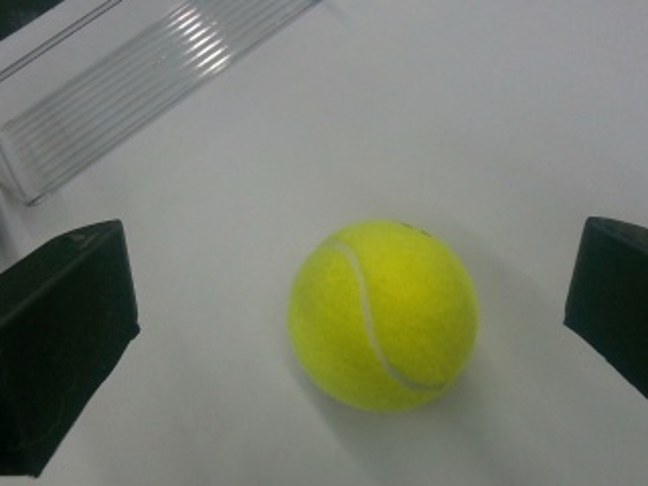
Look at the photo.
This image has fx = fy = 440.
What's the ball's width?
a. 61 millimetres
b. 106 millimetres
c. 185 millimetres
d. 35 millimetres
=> a
